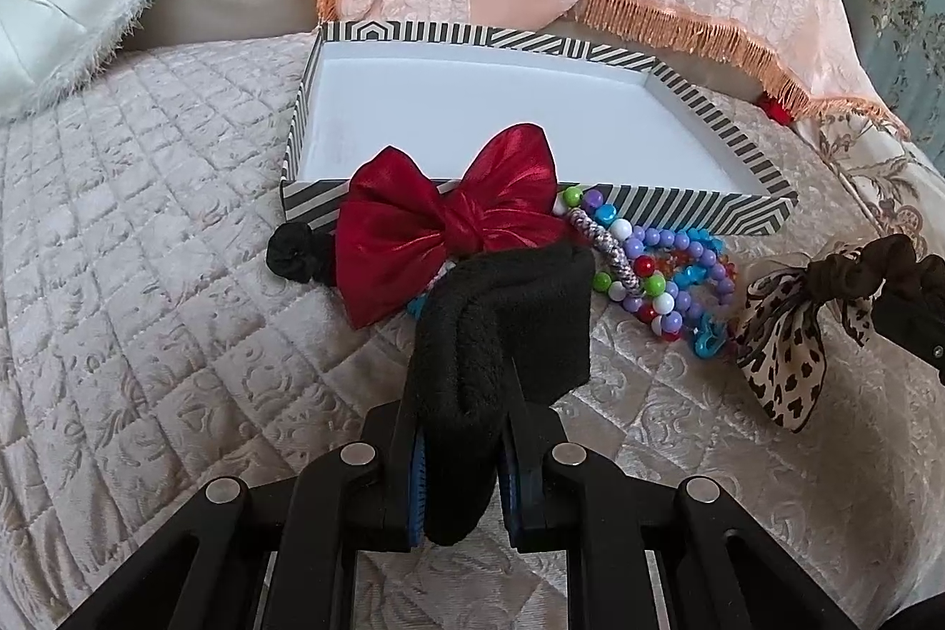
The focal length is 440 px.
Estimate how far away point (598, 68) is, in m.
0.383
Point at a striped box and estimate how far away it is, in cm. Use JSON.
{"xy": [311, 201], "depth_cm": 17.7}
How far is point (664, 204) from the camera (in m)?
0.216
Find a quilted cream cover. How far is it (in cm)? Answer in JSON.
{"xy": [101, 346], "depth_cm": 13.9}
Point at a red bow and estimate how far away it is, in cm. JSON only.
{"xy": [398, 230], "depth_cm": 16.0}
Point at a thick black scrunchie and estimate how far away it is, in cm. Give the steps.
Pixel: (299, 253)
Endpoints: (299, 282), (305, 224)
Size in the image = sqrt((305 - 299)^2 + (282 - 224)^2) = 58 px
Physical size ≈ 2.4 cm
Distance = focal length * physical size / size in the image = 440 * 2.4 / 58 = 18.2 cm
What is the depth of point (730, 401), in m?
0.164
